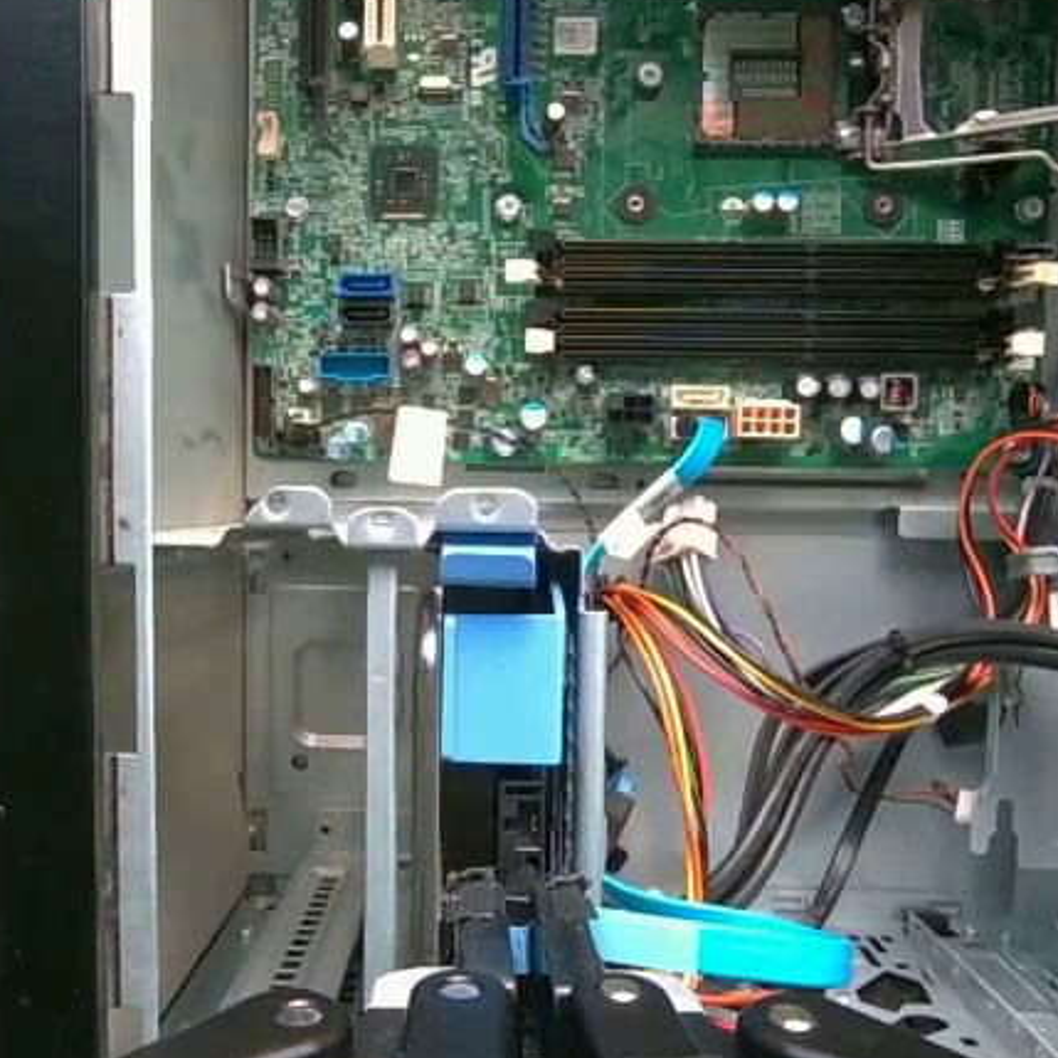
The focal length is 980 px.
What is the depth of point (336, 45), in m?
0.305
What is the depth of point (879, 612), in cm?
32.2
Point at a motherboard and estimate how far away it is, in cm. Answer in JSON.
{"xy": [575, 215], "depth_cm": 30.6}
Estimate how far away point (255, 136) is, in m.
0.310
